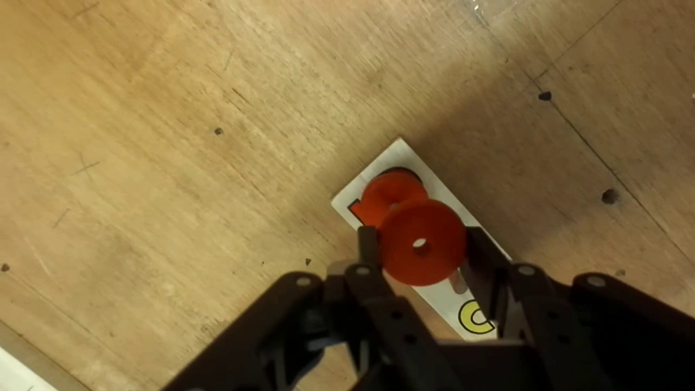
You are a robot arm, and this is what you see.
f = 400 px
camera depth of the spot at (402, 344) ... 3 inches.
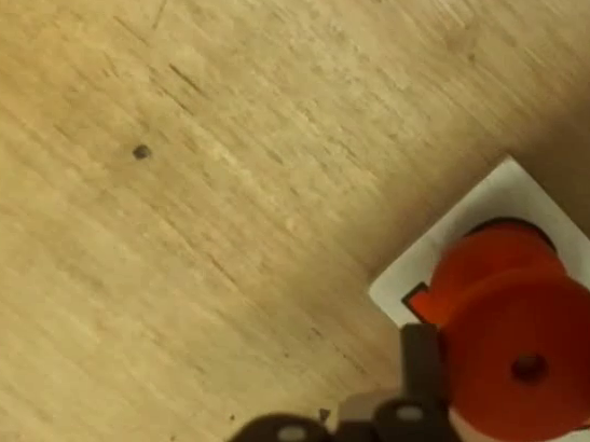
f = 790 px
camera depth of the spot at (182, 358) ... 9 inches.
